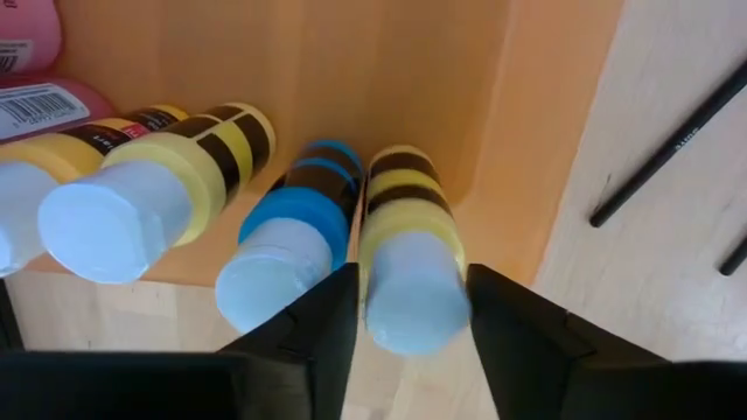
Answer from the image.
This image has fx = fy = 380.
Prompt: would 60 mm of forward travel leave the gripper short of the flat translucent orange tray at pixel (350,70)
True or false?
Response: True.

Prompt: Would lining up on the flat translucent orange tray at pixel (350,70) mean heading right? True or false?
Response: False.

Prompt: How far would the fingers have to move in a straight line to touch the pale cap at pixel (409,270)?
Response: Around 19 mm.

